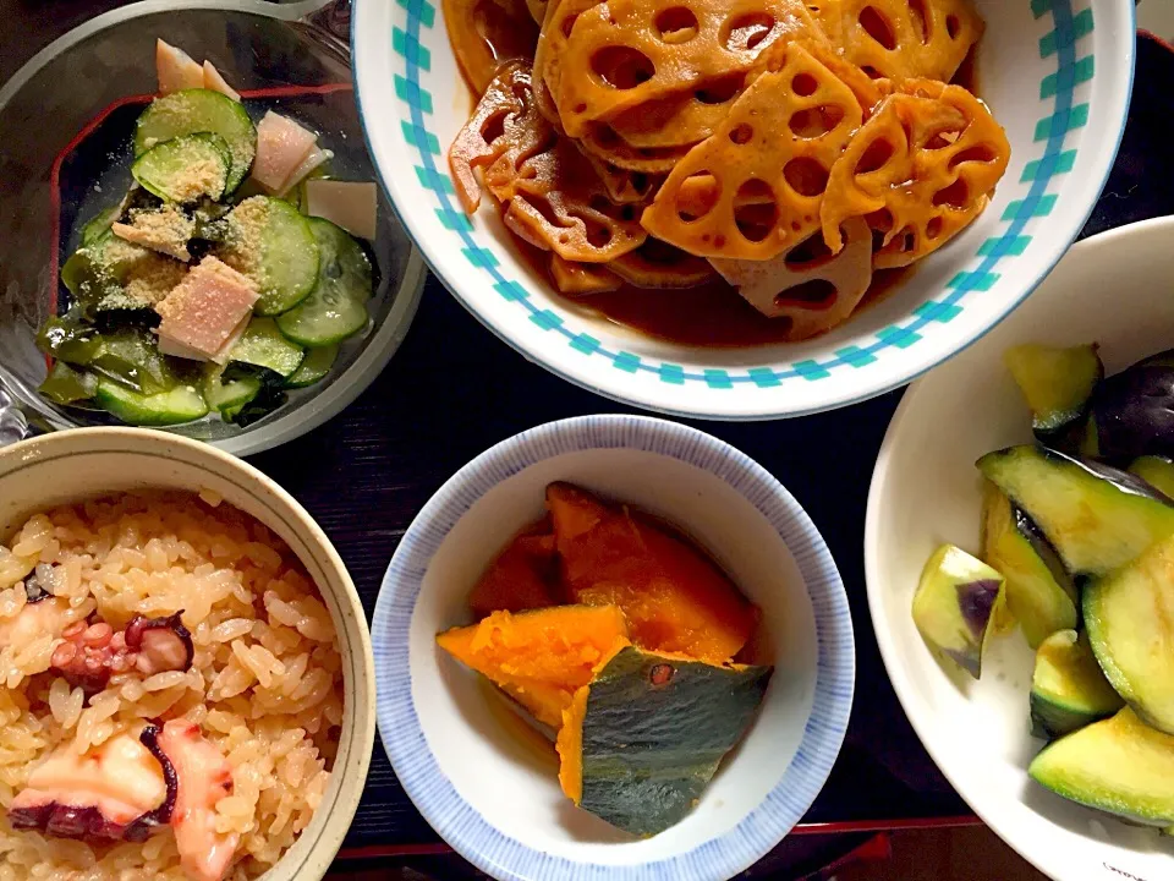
Q: The octopus piece at (99,792) or the orange pumpkin flesh at (647,579): which one's larger?
A: the orange pumpkin flesh
Q: Guess the length of the simmered lotus root slice at (761,168).
A: 4.9 centimeters
Q: Not the length, the width: how wide is the sliced ham at (206,312)?
A: 2.0 centimeters
Q: From where the camera stands, is the sliced ham at (206,312) or the octopus piece at (99,792) closer?
A: the octopus piece
Q: How distant is the simmered lotus root slice at (761,168) from the orange pumpkin flesh at (647,579)?
A: 9.6 centimeters
Q: Distance from camera: which is greater, the vinegared cucumber salad at (210,264) or the simmered lotus root slice at (761,168)?
A: the vinegared cucumber salad
Q: How wide is the vinegared cucumber salad at (210,264), for grasping purposes?
A: 8.8 centimeters
Q: Could a parallel gripper set to 3 centimeters close around the octopus piece at (99,792)?
A: yes
